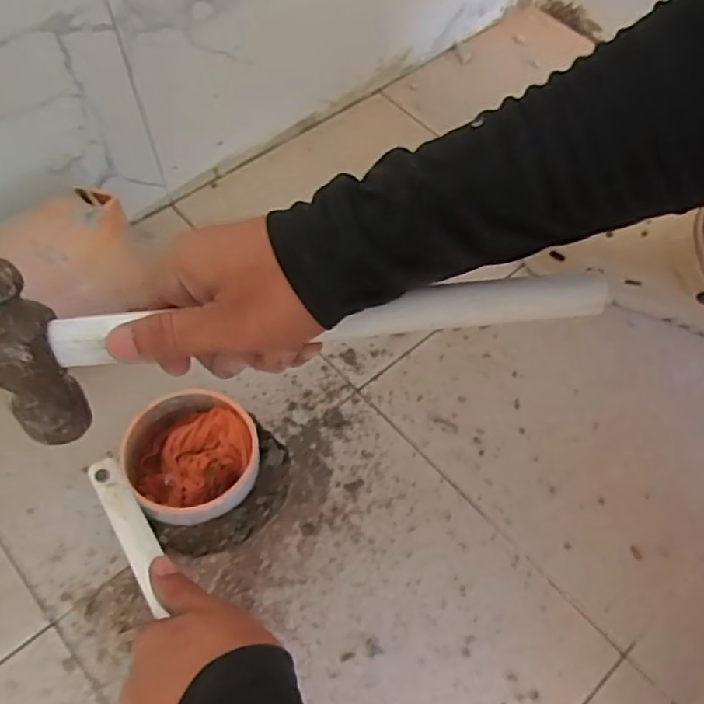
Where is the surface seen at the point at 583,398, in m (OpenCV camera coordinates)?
(0.211, 0.043, 0.552)

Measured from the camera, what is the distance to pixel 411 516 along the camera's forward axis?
1.605 ft

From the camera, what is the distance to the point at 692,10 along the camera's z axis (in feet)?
0.922

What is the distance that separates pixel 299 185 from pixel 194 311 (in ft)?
1.627

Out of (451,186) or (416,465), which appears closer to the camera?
(451,186)

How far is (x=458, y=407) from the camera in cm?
54.4

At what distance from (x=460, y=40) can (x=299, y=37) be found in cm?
26.7

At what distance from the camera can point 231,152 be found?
0.684 m

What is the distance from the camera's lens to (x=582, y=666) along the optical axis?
0.429m

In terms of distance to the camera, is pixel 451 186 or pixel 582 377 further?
pixel 582 377

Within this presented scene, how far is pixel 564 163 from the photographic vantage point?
0.283 metres

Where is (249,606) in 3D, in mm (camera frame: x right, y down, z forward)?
(-77, 192, 450)

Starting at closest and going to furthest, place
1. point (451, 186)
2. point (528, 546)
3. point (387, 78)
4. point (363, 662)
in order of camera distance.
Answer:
point (451, 186) → point (363, 662) → point (528, 546) → point (387, 78)

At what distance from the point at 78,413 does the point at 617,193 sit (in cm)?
29.9

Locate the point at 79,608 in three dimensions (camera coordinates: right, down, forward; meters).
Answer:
(-0.202, 0.191, 0.447)

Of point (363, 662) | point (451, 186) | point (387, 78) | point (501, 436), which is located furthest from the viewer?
point (387, 78)

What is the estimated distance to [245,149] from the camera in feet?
2.276

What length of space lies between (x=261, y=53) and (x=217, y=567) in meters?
0.489

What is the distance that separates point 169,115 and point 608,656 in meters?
0.604

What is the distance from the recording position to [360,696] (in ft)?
1.362

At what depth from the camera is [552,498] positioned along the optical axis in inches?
19.62

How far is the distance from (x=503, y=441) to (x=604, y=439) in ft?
0.295

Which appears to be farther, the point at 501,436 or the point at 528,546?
the point at 501,436
